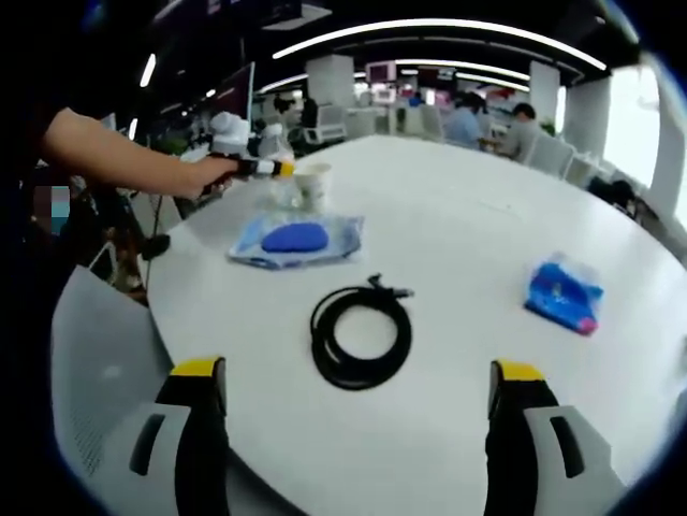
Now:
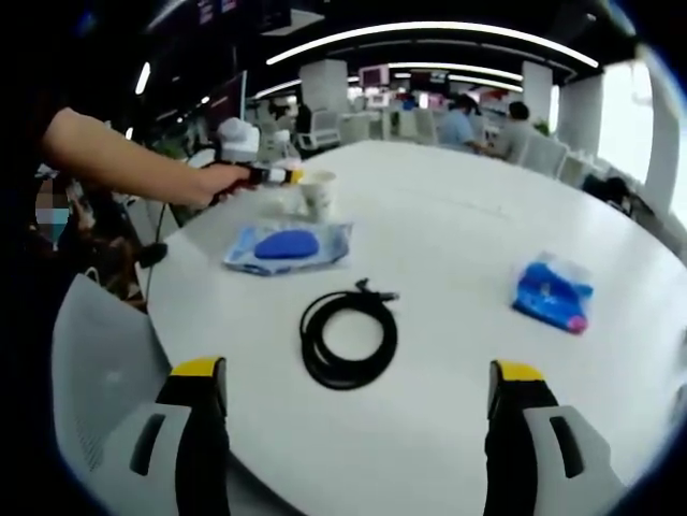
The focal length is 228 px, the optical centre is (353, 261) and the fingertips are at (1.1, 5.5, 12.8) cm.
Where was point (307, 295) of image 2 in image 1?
[317, 291]
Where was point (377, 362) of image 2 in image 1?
[390, 362]
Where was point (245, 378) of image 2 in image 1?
[249, 376]
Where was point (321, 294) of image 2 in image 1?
[332, 289]
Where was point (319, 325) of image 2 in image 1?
[330, 321]
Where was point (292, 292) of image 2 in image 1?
[302, 287]
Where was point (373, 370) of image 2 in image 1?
[386, 369]
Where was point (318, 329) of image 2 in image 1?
[329, 326]
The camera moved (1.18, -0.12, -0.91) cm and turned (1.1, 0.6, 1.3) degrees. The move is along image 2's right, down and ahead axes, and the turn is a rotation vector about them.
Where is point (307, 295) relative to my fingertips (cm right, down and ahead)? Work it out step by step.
Match in image 1: (317, 291)
Lens distortion: small
With the camera's turn undone = (317, 291) rotated by (-1.1, -0.6, -1.3) degrees = (315, 296)
Disparity in x = 315 − 307 = 8 px, too small to triangulate
Depth ≈ 28.6 cm
Right of the camera ≈ -6.0 cm
Down from the camera ≈ 4.4 cm
From the fingertips = (right, down, depth) − fingertips = (-6.0, 4.4, 28.6) − (1.1, 5.5, 12.8) = (-7.1, -1.1, 15.8) cm
Is that point where the fingertips would close? no
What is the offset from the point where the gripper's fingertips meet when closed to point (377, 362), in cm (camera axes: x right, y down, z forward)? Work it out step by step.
Match in image 1: (390, 362)
Lens distortion: too large to triangulate
Depth ≈ 20.2 cm
Right of the camera ≈ 2.2 cm
Down from the camera ≈ 9.7 cm
From the fingertips = (right, down, depth) − fingertips = (2.2, 9.7, 20.2) − (1.1, 5.5, 12.8) = (1.1, 4.2, 7.4) cm
Is that point where the fingertips would close? no
